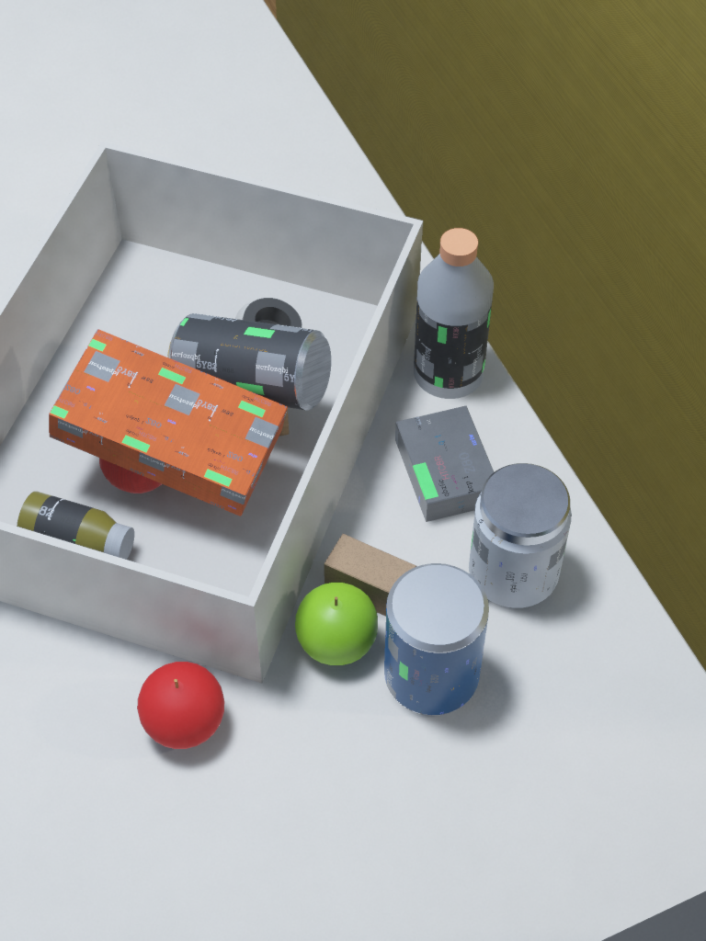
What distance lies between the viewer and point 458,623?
3.552 feet

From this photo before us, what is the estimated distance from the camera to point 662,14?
1.442 metres

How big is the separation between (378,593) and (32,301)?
39.1 cm

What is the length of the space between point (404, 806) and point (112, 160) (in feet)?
2.068

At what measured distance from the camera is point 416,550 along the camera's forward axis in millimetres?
1247

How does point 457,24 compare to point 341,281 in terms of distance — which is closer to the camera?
point 341,281

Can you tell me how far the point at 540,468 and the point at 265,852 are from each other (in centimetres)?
35.3

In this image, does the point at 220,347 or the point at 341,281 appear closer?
the point at 220,347

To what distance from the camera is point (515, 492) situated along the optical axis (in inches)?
45.24

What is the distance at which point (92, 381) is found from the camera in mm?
1205

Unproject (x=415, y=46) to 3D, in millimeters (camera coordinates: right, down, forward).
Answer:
(85, -572, 2045)

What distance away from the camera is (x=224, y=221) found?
1.373 meters

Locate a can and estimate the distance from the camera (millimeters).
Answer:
(435,638), 1076 millimeters

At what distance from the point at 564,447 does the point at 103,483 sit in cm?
91.6

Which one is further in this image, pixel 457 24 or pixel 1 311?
pixel 457 24

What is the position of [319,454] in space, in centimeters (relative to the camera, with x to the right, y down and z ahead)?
(-2.6, -1.2, 115.5)

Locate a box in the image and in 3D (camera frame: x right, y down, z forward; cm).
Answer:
(365, 569), at (1.0, 7.8, 119.0)

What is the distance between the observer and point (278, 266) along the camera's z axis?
1398mm

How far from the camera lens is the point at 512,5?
1732 mm
